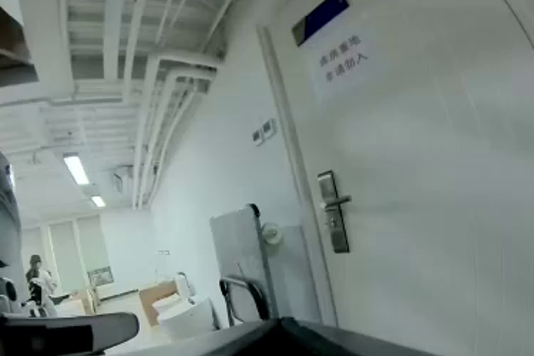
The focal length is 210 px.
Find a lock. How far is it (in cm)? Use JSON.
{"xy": [332, 211], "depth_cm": 82.5}
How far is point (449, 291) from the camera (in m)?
0.535
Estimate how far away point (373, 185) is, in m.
0.690
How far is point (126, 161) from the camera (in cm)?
300.4
